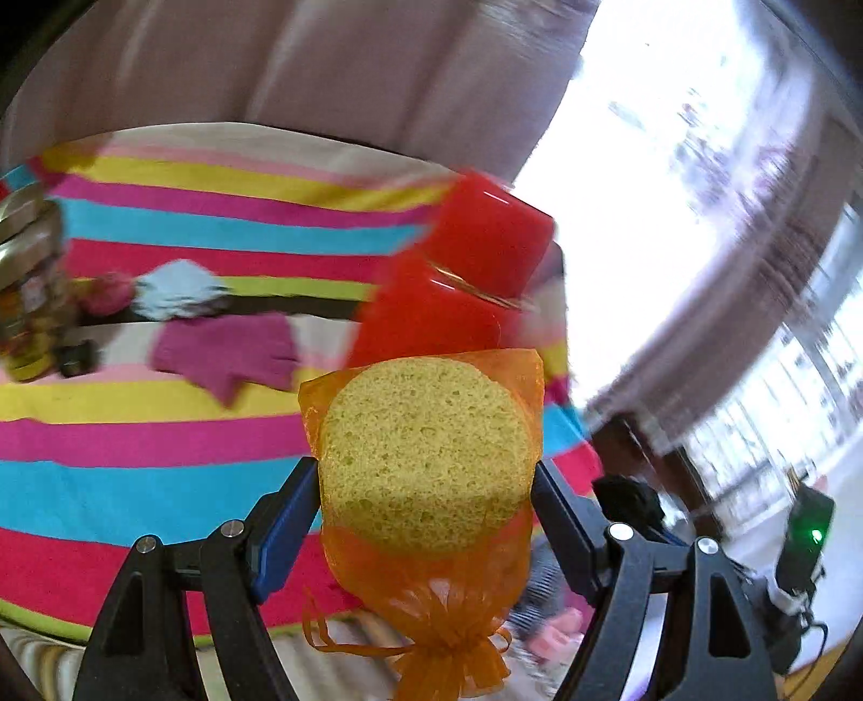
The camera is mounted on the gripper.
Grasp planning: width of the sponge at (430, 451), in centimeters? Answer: 7.1 cm.
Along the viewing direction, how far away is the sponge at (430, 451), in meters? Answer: 0.101 m.
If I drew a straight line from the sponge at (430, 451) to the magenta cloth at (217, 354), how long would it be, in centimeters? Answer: 26.4 cm.
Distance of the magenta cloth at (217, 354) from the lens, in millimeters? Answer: 270 mm.
